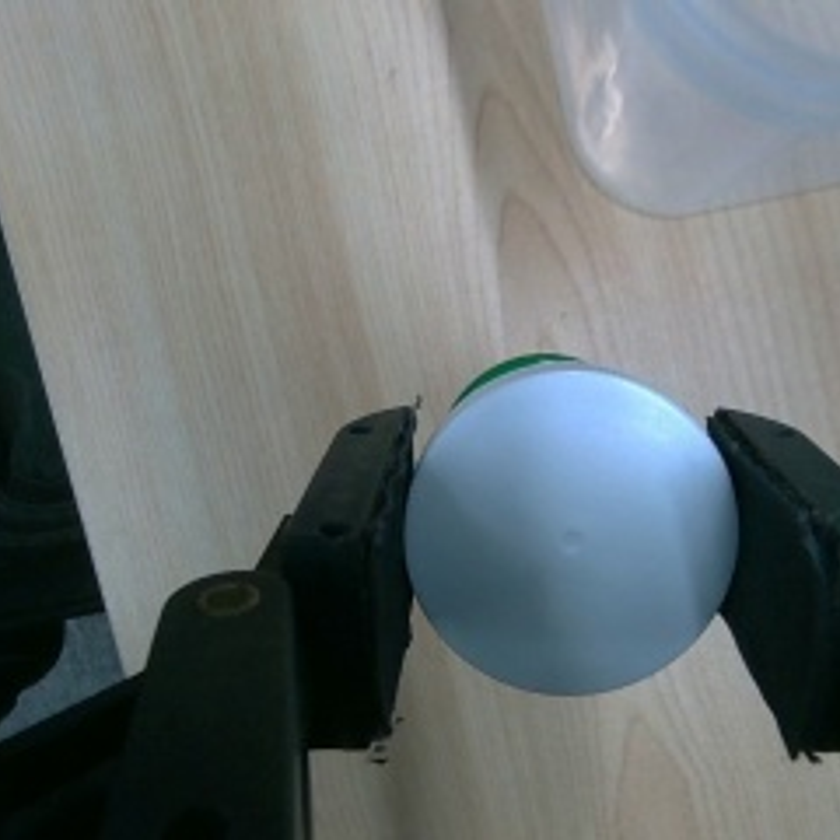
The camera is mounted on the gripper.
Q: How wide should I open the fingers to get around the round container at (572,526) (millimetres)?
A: ~38 mm
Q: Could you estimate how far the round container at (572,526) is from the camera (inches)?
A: ~3.4 in
